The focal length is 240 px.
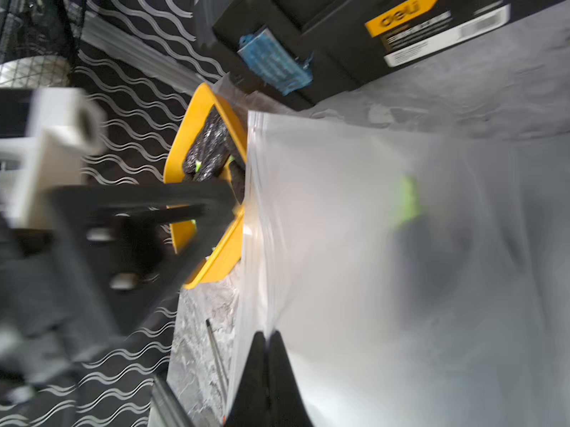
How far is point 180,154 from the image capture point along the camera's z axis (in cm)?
57.4

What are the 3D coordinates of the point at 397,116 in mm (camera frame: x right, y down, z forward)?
(116, -94, 255)

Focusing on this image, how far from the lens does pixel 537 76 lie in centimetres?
18.8

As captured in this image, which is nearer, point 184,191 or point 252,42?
point 184,191

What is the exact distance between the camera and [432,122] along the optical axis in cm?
23.2

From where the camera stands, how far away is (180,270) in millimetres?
118

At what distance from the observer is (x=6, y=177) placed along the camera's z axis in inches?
4.61

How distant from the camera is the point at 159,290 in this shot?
0.359ft

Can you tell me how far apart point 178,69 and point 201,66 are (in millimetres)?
61

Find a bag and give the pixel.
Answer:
(326, 240)

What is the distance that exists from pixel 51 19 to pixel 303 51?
0.457 meters

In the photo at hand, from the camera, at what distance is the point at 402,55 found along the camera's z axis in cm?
23.7

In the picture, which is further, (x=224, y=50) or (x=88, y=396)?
(x=88, y=396)

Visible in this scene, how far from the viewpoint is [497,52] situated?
0.206m

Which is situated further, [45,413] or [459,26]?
[45,413]

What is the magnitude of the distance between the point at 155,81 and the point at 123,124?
0.146 meters

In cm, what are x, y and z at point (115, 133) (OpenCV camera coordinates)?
(-40.0, -17.6, 53.5)

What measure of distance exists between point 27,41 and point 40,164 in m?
0.536
